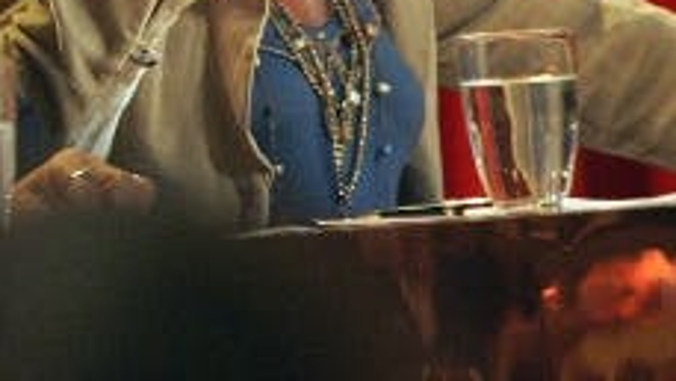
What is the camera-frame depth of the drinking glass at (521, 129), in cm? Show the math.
Edges: (513, 30), (513, 206)
Real size across the line of sight ~ 11.6 cm
Size in the image = 206 - 30 = 176 px
Focal length ~ 9170 px
Distance from the camera = focal length * real size / size in the image = 9170 * 11.6 / 176 = 604.4 cm
